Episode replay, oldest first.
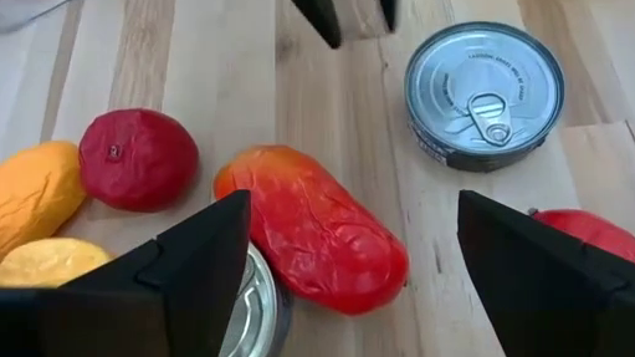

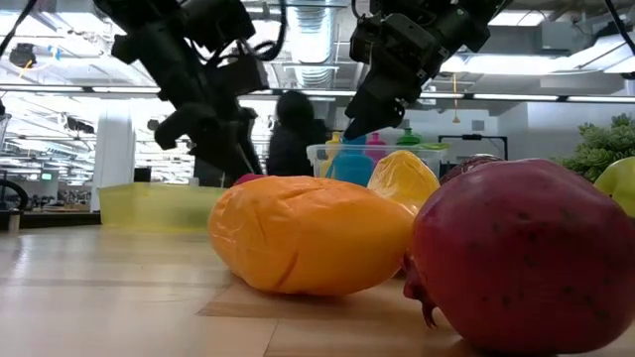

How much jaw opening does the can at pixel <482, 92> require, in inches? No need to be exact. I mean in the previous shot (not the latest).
3 inches
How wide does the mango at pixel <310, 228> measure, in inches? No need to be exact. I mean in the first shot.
2 inches
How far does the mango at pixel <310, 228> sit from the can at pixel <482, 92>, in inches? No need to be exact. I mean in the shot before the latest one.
5 inches
